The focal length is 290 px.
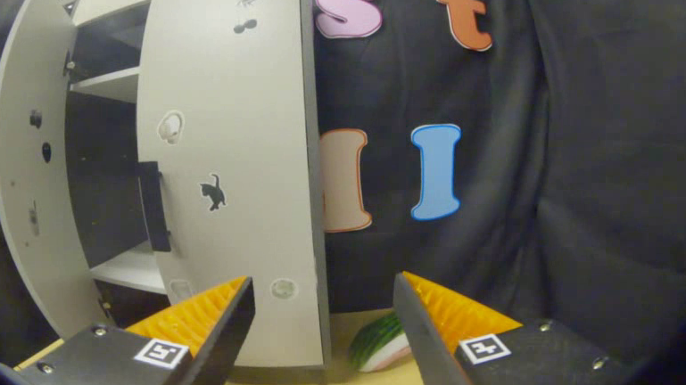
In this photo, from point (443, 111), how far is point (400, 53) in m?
0.233

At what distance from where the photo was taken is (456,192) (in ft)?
2.766

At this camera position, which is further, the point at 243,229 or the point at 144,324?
the point at 243,229

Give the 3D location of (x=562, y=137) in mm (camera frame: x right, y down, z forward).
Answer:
(749, -179, 741)

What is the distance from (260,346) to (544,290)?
100.1 cm

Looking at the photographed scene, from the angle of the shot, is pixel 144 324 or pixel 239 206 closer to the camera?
pixel 144 324

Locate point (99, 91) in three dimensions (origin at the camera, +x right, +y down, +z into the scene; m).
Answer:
(-0.516, -0.227, 0.404)

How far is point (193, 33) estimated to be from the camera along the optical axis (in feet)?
1.104

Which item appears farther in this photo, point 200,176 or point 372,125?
point 372,125

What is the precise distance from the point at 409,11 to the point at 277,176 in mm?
734

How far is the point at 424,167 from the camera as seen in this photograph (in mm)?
814

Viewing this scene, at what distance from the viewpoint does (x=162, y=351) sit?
0.213ft

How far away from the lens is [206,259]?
41.5 cm

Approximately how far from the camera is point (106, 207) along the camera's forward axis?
493 mm

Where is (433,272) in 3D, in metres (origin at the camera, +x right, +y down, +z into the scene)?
(0.307, 0.309, 0.898)

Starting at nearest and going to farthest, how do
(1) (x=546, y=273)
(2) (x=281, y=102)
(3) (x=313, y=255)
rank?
(2) (x=281, y=102)
(3) (x=313, y=255)
(1) (x=546, y=273)

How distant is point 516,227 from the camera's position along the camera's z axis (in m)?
0.888

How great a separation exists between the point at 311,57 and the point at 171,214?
0.351 m

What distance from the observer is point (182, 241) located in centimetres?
40.5

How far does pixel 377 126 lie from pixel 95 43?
78.0 centimetres

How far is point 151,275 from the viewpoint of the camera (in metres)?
0.466

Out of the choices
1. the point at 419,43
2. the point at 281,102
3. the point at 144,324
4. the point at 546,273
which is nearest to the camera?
the point at 144,324

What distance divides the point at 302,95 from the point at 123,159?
21.25 inches
